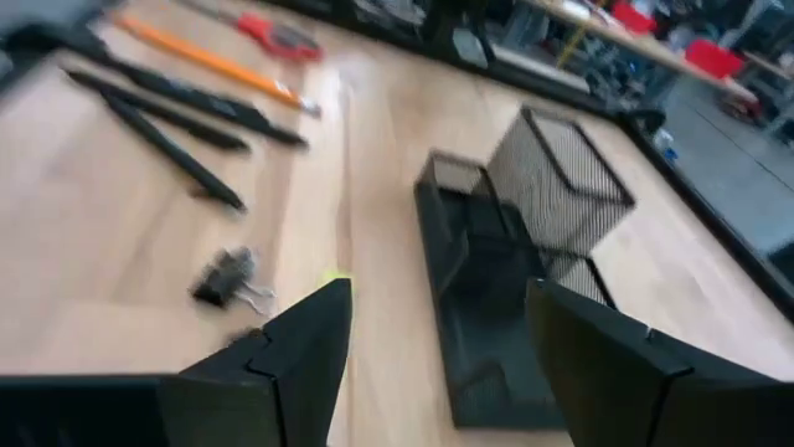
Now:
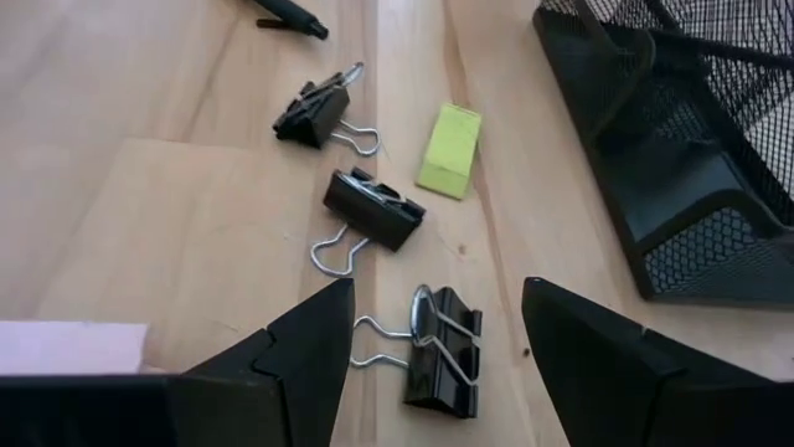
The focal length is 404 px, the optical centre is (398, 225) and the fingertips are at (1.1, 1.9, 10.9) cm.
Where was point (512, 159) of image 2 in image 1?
[377, 315]
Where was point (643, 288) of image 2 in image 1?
[456, 418]
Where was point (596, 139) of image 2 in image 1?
[439, 299]
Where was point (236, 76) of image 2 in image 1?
[167, 241]
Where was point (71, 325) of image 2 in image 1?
out of view
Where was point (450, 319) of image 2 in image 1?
out of view
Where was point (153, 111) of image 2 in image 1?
[94, 272]
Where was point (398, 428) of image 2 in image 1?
out of view
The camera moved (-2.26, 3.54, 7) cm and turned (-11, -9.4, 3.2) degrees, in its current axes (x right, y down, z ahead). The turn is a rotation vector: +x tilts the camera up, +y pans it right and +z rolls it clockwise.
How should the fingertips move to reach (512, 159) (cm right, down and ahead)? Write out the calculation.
In image 1: (377, 315)
Lens distortion: small
With the camera's turn undone = (377, 315) rotated by (11, 9.4, -3.2) degrees = (446, 235)
Parallax in y = 235 - 159 = 76 px
Pixels from centre = 235 - 225 = 10 px
Depth = (focal length * move down - pixels from centre * move ahead) / parallax = (404 * 3.54 - 10 * 7) / 76 = (1430.16 - 70) / 76 = 1360.16 / 76 = 17.9 cm
Right of the camera = (x - centre x) * depth / focal length = (512 - 398) * 17.9 / 404 = 5.1 cm
Down from the camera = (y - centre y) * depth / focal length = (159 - 225) * 17.9 / 404 = -2.9 cm
From the fingertips = (right, down, depth) - fingertips = (5.1, -2.9, 17.9) - (1.1, 1.9, 10.9) = (4.0, -4.8, 7.0) cm
If I closed now, would that point be between the fingertips? no
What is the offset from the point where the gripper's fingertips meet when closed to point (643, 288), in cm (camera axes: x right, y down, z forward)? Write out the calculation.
In image 1: (456, 418)
Lens distortion: small
With the camera's turn undone = (456, 418) rotated by (11, 9.4, -3.2) degrees = (528, 330)
Parallax in x = 528 - 643 = -115 px
Pixels from centre = 528 - 398 = 130 px
Depth = (focal length * move right - pixels from centre * move ahead) / parallax = (404 * (-2.26) - 130 * 7) / (-115) = (-913.04 - 910) / (-115) = -1823.04 / (-115) = 15.9 cm
Right of the camera = (x - centre x) * depth / focal length = (643 - 398) * 15.9 / 404 = 9.6 cm
Down from the camera = (y - centre y) * depth / focal length = (288 - 225) * 15.9 / 404 = 2.5 cm
From the fingertips = (right, down, depth) - fingertips = (9.6, 2.5, 15.9) - (1.1, 1.9, 10.9) = (8.5, 0.6, 5.0) cm
If I closed now, would that point be between the fingertips? no
